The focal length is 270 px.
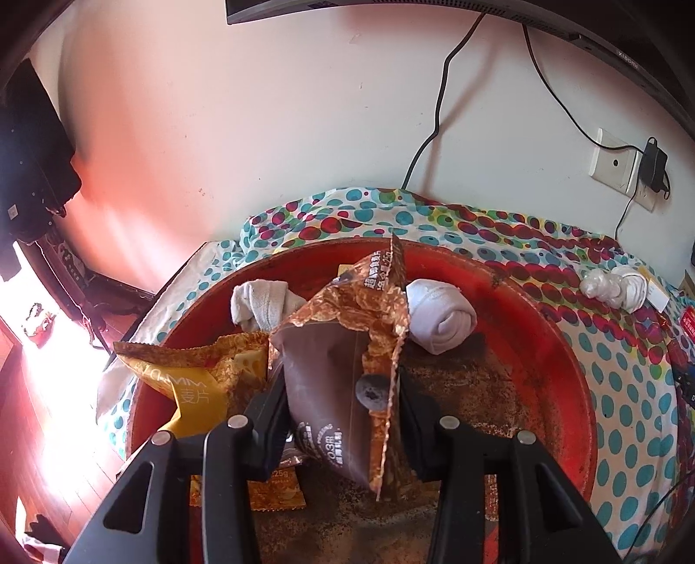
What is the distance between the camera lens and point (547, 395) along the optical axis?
0.155 meters

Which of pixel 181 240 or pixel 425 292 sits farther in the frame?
pixel 181 240

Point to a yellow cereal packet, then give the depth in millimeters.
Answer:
(196, 382), 121 millimeters

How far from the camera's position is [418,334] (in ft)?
0.590

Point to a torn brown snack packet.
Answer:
[322, 359]

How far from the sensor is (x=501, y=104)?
23.6 centimetres

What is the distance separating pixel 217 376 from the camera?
138 mm

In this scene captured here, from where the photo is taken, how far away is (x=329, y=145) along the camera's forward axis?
1.206ft

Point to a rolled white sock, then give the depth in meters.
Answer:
[439, 319], 0.172 meters

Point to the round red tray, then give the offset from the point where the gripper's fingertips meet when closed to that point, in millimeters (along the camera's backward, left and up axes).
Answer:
(543, 329), offset (-37, -159, 11)

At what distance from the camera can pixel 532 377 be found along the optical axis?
0.172 m

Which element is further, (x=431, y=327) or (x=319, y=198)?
(x=319, y=198)

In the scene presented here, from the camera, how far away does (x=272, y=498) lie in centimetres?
12.3

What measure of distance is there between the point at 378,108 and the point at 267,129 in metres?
0.190

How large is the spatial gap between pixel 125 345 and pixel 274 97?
1.331 ft

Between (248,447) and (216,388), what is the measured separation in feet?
0.234

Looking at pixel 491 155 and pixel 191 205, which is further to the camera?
pixel 191 205

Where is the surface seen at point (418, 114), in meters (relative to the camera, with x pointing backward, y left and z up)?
(-0.293, -0.104, 0.256)

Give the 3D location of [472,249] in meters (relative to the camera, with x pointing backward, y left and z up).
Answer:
(-0.291, -0.156, 0.060)

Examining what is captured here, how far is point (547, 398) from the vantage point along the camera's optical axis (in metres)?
0.154

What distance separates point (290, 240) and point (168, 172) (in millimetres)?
454
